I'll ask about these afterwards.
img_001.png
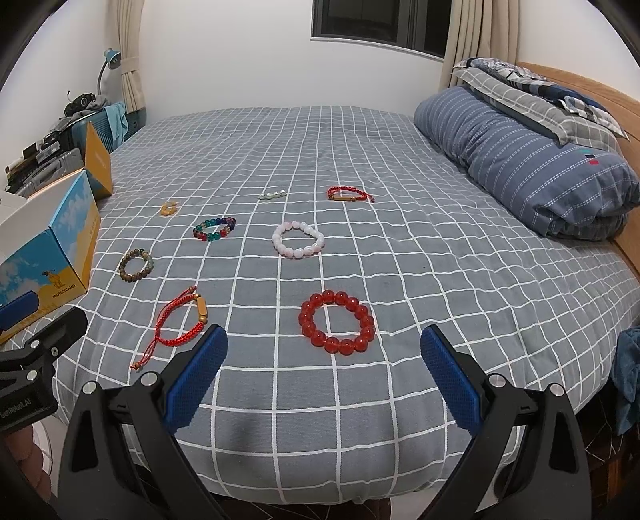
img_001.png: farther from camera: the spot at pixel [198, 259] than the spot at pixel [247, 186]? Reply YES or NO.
NO.
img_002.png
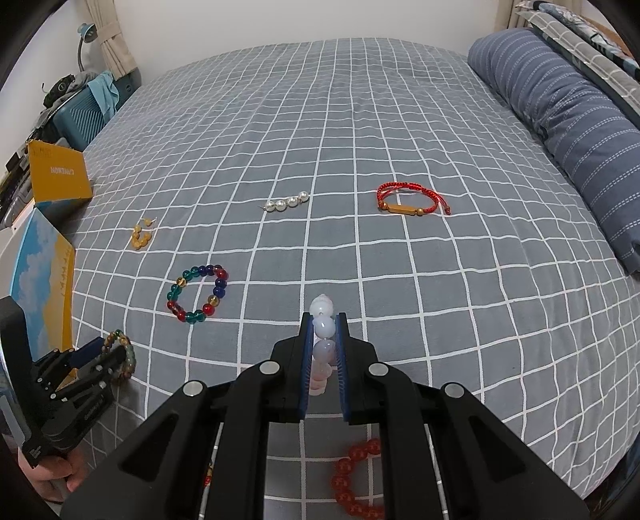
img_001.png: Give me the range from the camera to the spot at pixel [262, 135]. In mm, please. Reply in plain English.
808 mm, roughly.
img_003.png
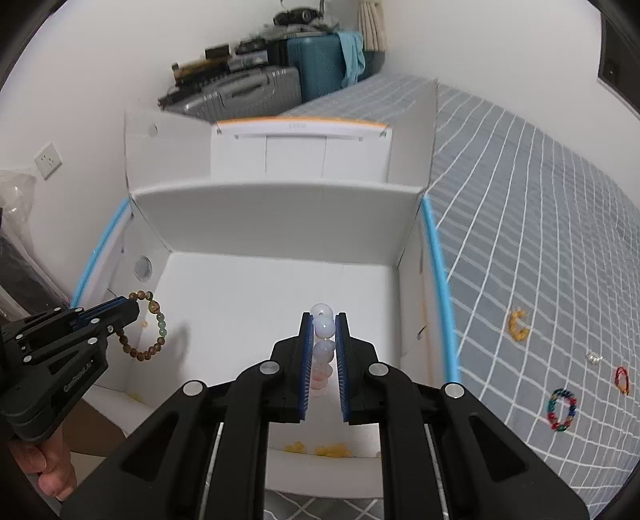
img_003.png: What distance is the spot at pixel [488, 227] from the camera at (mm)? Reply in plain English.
It's roughly 353 mm from the lens.
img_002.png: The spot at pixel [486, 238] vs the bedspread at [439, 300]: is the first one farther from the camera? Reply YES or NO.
YES.
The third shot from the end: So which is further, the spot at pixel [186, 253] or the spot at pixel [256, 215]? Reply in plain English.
The spot at pixel [256, 215] is the more distant one.
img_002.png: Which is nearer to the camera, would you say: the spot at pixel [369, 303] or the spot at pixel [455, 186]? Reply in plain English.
That would be the spot at pixel [369, 303].
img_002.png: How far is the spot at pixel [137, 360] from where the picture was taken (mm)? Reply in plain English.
Depth: 172 mm.
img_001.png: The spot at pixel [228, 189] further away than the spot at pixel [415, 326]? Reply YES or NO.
YES.
